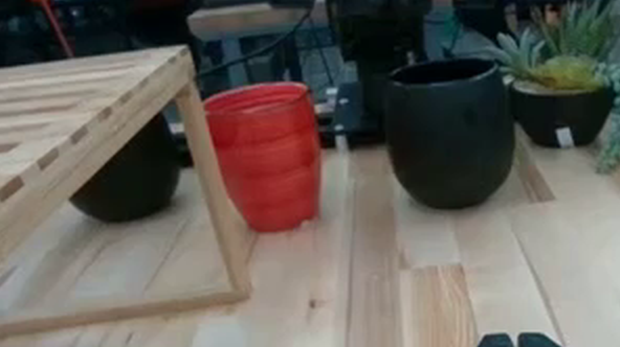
Tell which is farther away: the spot at pixel (530, 90) or the spot at pixel (89, 291).
A. the spot at pixel (89, 291)
B. the spot at pixel (530, 90)
B
For the log: distance between the spot at pixel (141, 182) and the spot at pixel (34, 78)?
A. 0.418 m
B. 0.243 m
C. 0.722 m
D. 1.245 m
B
Distance, the spot at pixel (3, 168) to the spot at pixel (549, 193)?
A. 0.435 m
B. 1.729 m
C. 0.218 m
D. 0.867 m
A
